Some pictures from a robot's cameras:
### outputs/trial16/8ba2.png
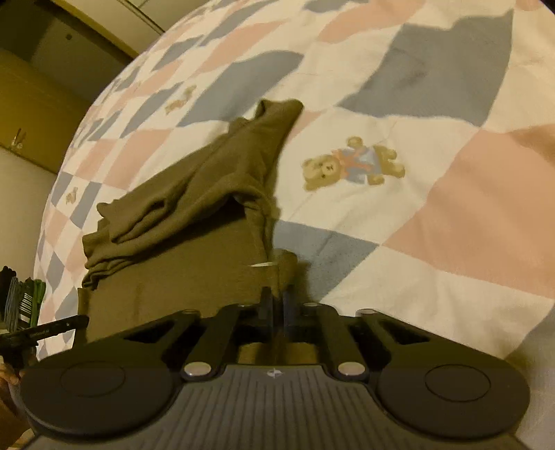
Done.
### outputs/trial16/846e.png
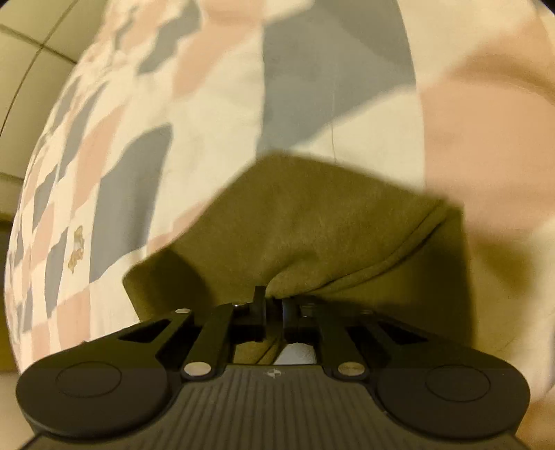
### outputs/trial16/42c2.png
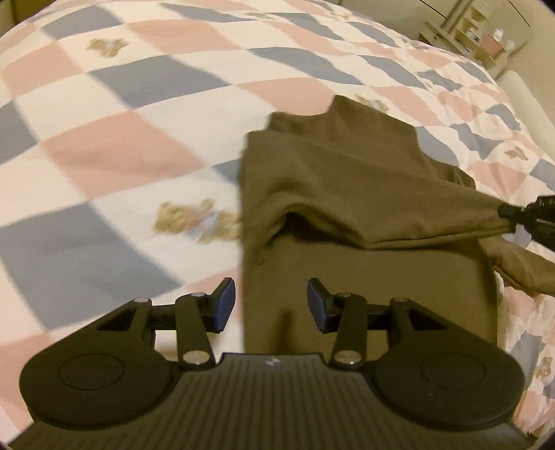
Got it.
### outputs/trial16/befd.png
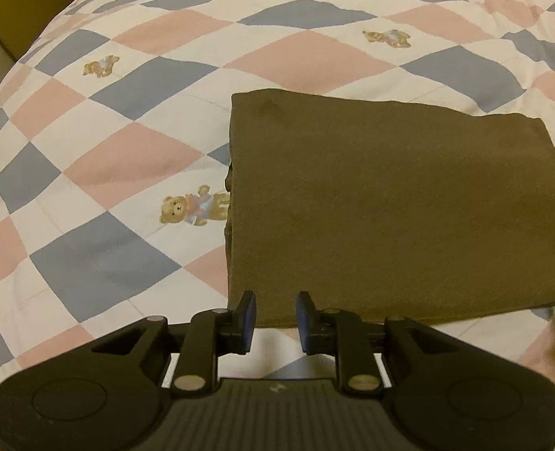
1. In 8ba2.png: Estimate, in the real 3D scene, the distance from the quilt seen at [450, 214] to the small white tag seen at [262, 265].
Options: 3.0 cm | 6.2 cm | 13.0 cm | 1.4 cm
13.0 cm
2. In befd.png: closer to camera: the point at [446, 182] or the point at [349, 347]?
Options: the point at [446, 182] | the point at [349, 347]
the point at [349, 347]
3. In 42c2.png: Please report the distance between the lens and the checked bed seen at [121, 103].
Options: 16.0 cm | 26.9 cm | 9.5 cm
26.9 cm
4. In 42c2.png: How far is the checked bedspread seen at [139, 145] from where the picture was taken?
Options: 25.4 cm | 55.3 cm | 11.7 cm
25.4 cm
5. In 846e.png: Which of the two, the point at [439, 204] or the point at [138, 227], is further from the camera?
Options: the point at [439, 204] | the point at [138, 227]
the point at [138, 227]
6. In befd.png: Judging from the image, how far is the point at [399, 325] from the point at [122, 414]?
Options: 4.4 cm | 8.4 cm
8.4 cm
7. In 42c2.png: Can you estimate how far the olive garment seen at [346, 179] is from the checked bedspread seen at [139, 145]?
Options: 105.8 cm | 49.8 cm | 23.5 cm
23.5 cm
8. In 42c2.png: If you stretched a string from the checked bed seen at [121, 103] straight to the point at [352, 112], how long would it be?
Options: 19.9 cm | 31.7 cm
31.7 cm
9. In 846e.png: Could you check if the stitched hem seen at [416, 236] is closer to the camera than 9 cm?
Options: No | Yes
No
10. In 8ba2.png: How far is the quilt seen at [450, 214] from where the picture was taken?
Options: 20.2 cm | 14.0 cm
14.0 cm
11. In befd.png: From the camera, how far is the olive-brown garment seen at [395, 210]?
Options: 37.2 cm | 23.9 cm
23.9 cm
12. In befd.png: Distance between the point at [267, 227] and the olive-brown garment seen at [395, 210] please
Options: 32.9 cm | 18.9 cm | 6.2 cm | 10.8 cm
10.8 cm
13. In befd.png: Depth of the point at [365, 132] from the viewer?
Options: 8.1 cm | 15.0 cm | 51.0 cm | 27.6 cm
27.6 cm
